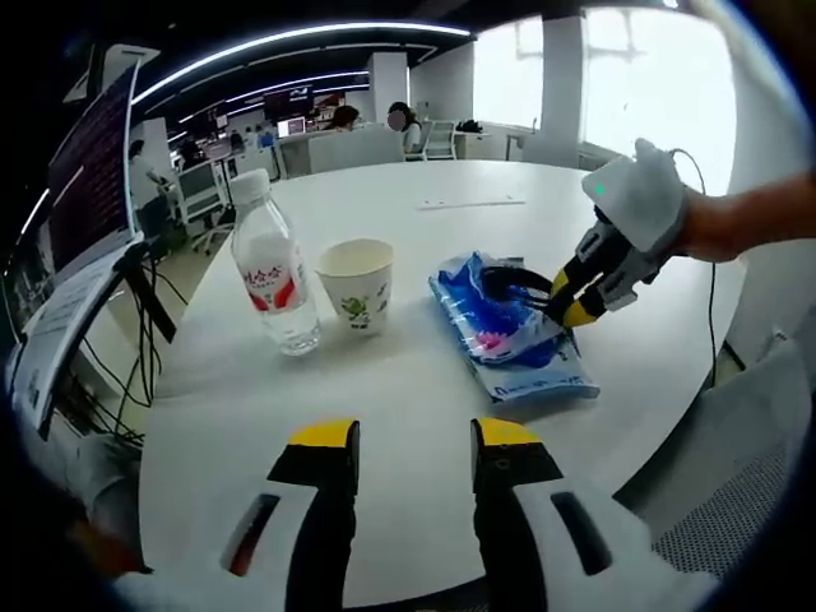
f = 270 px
Tell me the width of the paper cup at pixel (355, 284) in the real world. A rough figure will do. Answer: I'd say 6 cm.
Estimate the actual length of the paper cup at pixel (355, 284). A rough figure will do. Answer: Around 9 cm long.
how far away is the blue wipe packs at pixel (502, 334) from the camera in this shot
A rough figure will do. Answer: Around 24 cm.
How far from the blue wipe packs at pixel (502, 334) is the paper cup at pixel (355, 284)? A rough figure will do. Answer: My estimate is 14 cm.
